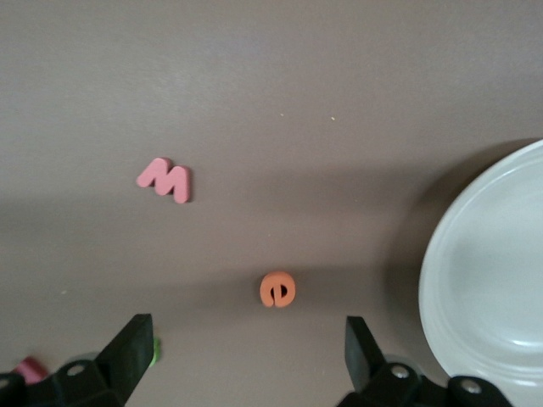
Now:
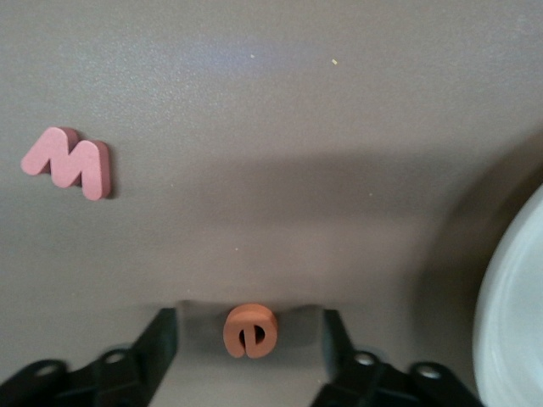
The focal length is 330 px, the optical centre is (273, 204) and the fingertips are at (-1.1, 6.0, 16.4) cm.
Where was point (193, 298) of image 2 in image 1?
[241, 267]
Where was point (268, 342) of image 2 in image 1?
[289, 296]
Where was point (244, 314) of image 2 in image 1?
[274, 278]
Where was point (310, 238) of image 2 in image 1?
[317, 227]
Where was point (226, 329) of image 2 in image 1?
[261, 287]
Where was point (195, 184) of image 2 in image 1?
[244, 193]
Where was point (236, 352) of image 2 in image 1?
[268, 302]
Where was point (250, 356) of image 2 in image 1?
[277, 305]
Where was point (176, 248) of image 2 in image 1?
[230, 235]
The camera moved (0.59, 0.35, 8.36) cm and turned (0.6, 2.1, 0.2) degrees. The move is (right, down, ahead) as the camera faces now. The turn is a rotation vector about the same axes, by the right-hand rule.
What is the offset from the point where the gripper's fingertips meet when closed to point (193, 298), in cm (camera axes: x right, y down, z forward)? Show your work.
Same point in image 1: (241, 267)
Lens distortion: small
Corrected for the turn = (241, 267) rotated by (-0.6, -2.1, -0.2) degrees = (229, 271)
Disparity in x = 229 - 193 = 36 px
Pixels from centre = 229 - 273 = -44 px
Depth = (focal length × move right - pixels from centre × move ahead) / disparity = (330 × 0.59 - (-44) × 8.36) / 36 = (194.7 - (-367.84)) / 36 = 562.54 / 36 = 15.6 cm
Right of the camera = (x - centre x) × depth / focal length = (193 - 273) × 15.6 / 330 = -3.8 cm
Down from the camera = (y - centre y) × depth / focal length = (298 - 204) × 15.6 / 330 = 4.4 cm
From the fingertips = (right, down, depth) - fingertips = (-3.8, 4.4, 15.6) - (-1.1, 6.0, 16.4) = (-2.7, -1.6, -0.8) cm
Would closing now pinch that exact spot? maybe
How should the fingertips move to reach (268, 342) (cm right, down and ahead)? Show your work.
Same point in image 1: (289, 296)
Lens distortion: small
Corrected for the turn = (289, 296) rotated by (-0.6, -2.1, -0.2) degrees = (277, 300)
Disparity in y = 300 - 342 = -42 px
Pixels from centre = 300 - 204 = 96 px
Depth = (focal length × move down - pixels from centre × move ahead) / disparity = (330 × 0.35 - 96 × 8.36) / (-42) = (115.5 - 802.56) / (-42) = -687.06 / (-42) = 16.4 cm
Right of the camera = (x - centre x) × depth / focal length = (268 - 273) × 16.4 / 330 = -0.2 cm
Down from the camera = (y - centre y) × depth / focal length = (342 - 204) × 16.4 / 330 = 6.9 cm
From the fingertips = (right, down, depth) - fingertips = (-0.2, 6.9, 16.4) - (-1.1, 6.0, 16.4) = (0.9, 0.9, 0.0) cm
Would closing now pinch that exact spot? yes
